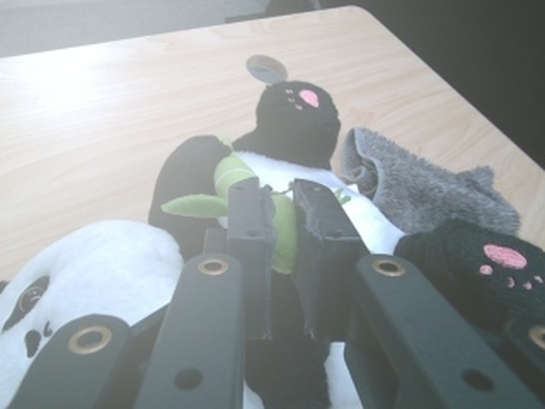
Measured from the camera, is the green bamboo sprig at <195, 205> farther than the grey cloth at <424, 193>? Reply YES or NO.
NO

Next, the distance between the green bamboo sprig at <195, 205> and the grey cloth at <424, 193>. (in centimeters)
roughly 24.6 centimeters

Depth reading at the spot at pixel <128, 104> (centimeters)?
roughly 32.2 centimeters

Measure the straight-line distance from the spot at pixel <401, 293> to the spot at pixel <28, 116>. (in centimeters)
roughly 31.8 centimeters

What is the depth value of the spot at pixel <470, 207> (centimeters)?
roughly 33.1 centimeters

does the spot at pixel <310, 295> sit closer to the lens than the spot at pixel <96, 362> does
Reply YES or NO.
NO

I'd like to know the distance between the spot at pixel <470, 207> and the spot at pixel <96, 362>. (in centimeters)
roughly 34.1 centimeters

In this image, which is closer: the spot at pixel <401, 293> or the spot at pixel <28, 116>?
the spot at pixel <401, 293>

